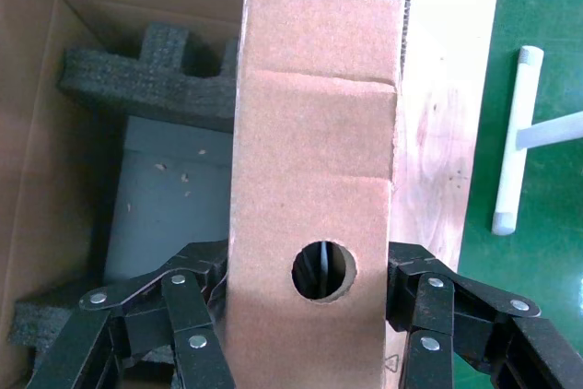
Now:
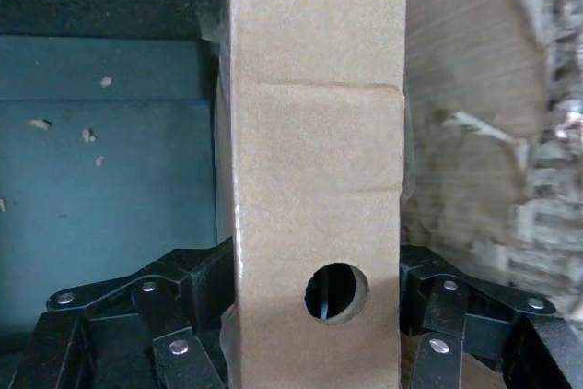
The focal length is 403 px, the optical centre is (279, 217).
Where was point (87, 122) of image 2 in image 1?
[186, 170]
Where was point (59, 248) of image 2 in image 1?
[152, 239]
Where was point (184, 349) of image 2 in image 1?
on the gripper
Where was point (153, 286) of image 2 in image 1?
on the gripper
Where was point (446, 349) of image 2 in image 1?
on the gripper
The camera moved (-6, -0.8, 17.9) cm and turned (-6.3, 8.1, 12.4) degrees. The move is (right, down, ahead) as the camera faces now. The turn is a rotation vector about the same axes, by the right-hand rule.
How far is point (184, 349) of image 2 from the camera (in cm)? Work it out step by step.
Same point in image 1: it moves with the camera, so can't triangulate
Depth ≈ 8.6 cm
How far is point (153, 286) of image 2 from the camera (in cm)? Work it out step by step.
Same point in image 1: it moves with the camera, so can't triangulate
Depth ≈ 10.9 cm
